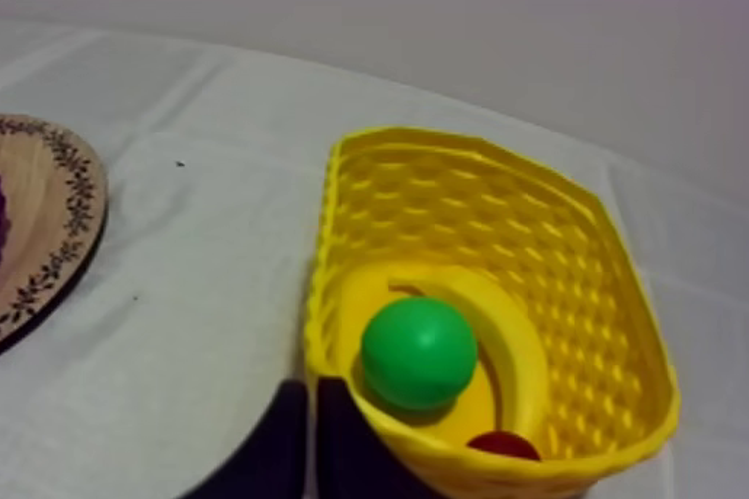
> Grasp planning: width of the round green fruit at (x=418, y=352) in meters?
0.064 metres
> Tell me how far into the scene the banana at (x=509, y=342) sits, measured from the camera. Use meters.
0.331 metres
